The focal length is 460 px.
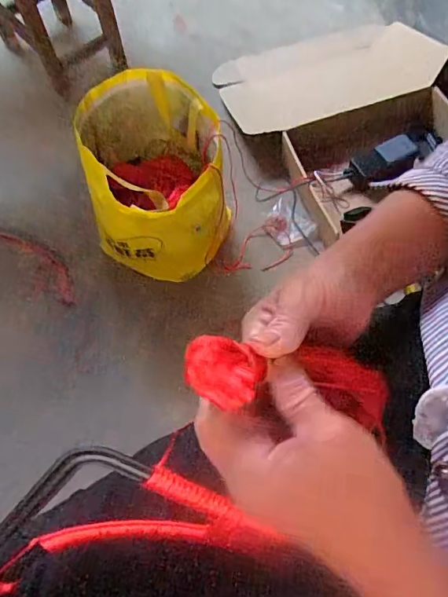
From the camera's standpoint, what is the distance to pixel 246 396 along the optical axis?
235 millimetres

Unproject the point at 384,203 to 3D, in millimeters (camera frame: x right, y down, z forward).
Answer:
(123, -73, 352)

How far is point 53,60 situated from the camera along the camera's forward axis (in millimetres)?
982

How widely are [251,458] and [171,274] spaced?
2.046ft

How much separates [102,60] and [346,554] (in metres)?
1.146

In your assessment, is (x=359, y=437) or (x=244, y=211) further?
(x=244, y=211)

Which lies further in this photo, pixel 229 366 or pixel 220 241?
pixel 220 241

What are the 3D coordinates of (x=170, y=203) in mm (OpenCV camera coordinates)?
(-89, -158, 759)

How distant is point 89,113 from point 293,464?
0.660 meters

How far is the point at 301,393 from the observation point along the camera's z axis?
254 millimetres

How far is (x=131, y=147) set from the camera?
78.5 cm

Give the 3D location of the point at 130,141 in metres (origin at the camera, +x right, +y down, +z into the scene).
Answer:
(-0.158, -0.268, 0.778)

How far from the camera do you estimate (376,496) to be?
0.227 m

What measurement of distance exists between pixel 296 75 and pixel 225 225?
0.435m

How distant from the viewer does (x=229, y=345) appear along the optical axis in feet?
0.815

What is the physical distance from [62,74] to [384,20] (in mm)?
729

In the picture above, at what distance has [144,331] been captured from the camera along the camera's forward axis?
789mm

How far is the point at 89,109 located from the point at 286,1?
79.5 centimetres

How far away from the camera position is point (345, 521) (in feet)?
0.737

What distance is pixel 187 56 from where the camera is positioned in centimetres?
110.5

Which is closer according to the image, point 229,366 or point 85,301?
point 229,366

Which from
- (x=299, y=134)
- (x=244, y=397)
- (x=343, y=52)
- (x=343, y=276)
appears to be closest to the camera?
(x=244, y=397)

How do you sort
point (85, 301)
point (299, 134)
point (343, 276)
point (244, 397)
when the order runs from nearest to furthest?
point (244, 397) → point (343, 276) → point (85, 301) → point (299, 134)
